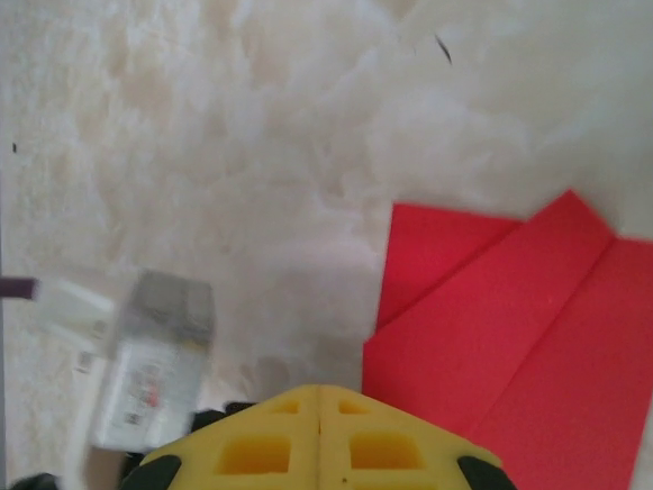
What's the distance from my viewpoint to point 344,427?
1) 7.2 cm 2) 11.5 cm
1
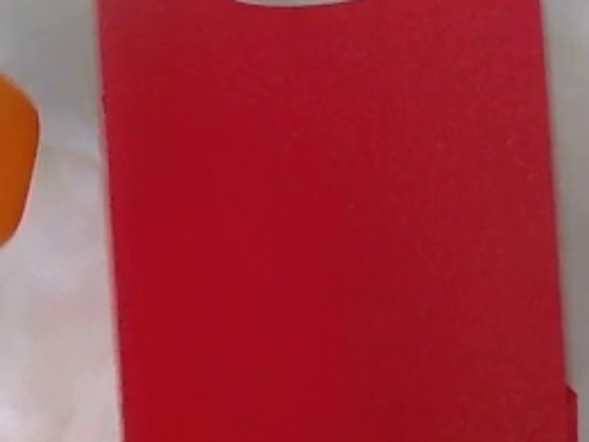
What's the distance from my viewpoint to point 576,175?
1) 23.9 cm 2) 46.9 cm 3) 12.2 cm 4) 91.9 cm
3
